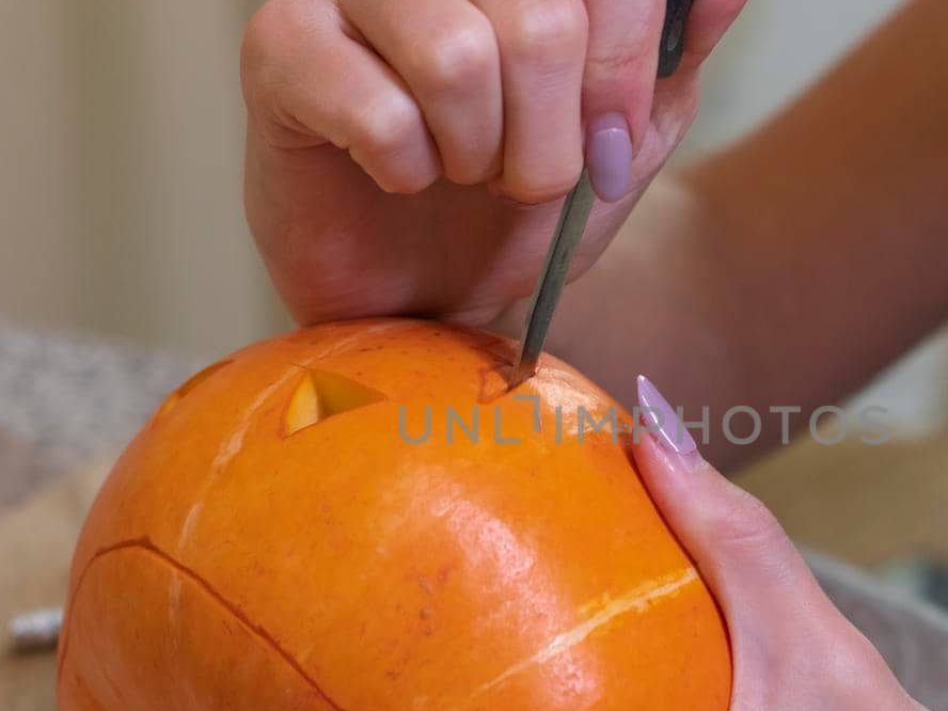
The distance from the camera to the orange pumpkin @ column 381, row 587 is 52.0 centimeters.
